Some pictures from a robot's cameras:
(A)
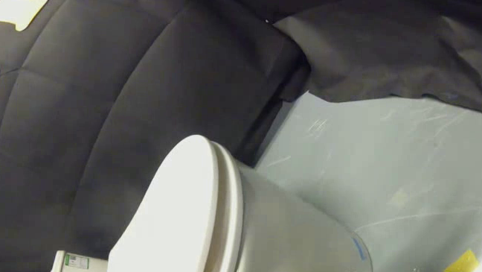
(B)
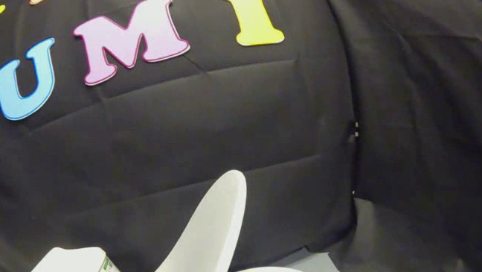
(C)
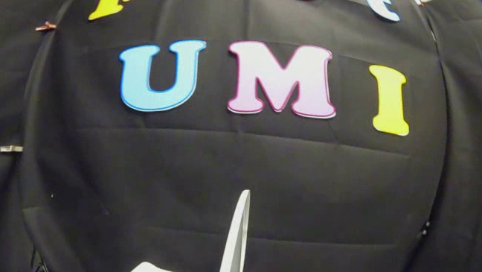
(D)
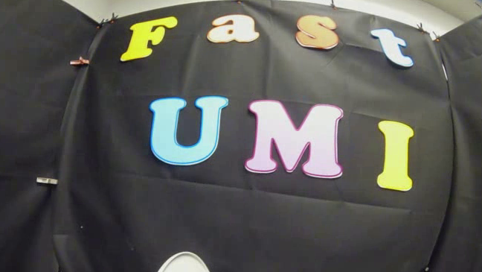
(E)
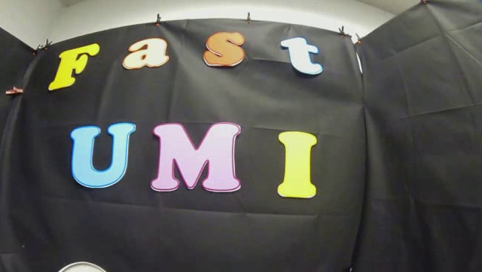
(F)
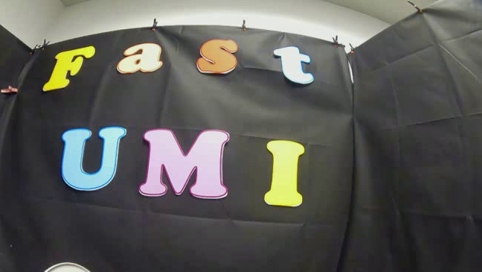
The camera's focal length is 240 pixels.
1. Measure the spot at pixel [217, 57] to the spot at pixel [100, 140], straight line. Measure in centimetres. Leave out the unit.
69.8
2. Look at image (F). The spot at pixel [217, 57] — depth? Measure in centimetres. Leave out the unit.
112.2
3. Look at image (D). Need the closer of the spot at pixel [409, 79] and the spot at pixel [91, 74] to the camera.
spot at pixel [409, 79]
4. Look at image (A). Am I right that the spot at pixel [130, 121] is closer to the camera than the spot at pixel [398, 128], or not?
no
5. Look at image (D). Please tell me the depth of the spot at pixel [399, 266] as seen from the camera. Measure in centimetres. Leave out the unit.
71.2
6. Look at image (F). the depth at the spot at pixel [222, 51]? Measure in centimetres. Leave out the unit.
113.7
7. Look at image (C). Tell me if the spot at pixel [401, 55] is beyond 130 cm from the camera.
no
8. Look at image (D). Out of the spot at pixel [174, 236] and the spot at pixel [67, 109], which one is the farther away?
spot at pixel [67, 109]
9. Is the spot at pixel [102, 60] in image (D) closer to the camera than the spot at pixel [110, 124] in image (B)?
no
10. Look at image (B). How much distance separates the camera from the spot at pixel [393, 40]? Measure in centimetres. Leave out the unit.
59.8
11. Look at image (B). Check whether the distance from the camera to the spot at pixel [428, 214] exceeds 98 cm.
no
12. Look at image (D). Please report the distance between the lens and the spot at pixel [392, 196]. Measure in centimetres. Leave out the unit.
79.6
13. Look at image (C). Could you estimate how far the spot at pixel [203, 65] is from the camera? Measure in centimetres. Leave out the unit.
84.7
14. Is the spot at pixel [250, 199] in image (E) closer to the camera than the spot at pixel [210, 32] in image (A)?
no
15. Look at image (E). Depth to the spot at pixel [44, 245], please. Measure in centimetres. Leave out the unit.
77.4
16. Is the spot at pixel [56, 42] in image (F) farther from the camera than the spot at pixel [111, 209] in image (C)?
yes
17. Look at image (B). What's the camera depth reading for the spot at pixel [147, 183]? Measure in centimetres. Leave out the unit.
80.8
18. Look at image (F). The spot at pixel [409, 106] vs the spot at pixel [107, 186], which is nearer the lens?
spot at pixel [409, 106]
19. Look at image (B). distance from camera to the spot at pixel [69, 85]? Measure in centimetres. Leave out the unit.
68.9
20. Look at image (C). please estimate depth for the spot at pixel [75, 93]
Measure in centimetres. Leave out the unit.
84.3
